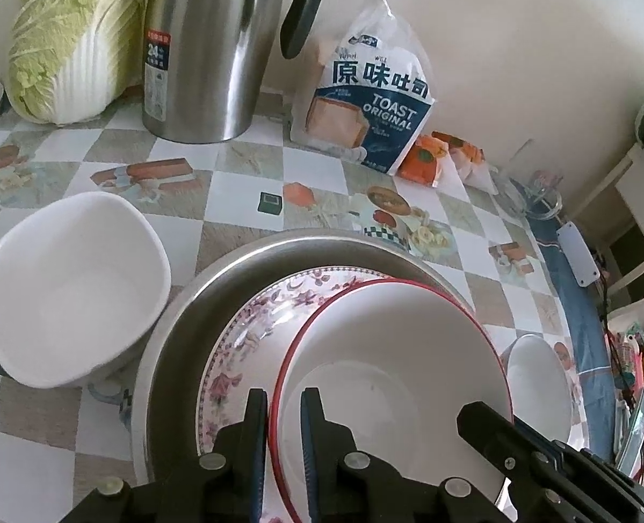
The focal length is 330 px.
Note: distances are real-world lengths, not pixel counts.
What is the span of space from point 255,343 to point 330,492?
0.366 ft

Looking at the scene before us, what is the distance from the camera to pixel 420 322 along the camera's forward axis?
14.9 centimetres

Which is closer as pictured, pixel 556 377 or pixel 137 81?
pixel 556 377

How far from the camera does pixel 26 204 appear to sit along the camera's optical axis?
202 millimetres

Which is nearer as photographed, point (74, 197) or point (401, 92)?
point (74, 197)

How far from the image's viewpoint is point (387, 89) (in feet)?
0.945

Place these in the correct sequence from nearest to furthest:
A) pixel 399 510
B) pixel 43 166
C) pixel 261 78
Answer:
pixel 399 510 < pixel 43 166 < pixel 261 78

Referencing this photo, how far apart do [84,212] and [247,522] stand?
19.1 cm

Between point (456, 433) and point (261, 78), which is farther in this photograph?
point (261, 78)

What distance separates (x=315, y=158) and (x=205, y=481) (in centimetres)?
33.4

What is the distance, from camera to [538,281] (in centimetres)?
40.4

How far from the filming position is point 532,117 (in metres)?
0.460

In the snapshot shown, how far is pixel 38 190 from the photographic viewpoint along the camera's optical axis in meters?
0.213

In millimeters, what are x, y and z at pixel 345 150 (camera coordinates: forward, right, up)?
(355, 28, 125)

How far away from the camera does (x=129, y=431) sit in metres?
0.152

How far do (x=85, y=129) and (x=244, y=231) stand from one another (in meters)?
0.228

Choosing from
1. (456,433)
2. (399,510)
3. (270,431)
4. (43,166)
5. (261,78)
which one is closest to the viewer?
(399,510)

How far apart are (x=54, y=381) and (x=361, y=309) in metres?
0.143

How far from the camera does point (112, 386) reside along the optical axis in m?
0.163

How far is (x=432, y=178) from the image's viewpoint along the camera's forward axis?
385 mm

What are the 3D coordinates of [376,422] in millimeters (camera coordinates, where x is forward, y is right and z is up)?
(155, 30, -82)

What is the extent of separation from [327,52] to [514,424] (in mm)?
319

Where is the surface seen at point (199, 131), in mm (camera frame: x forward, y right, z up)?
(300, -118, 136)
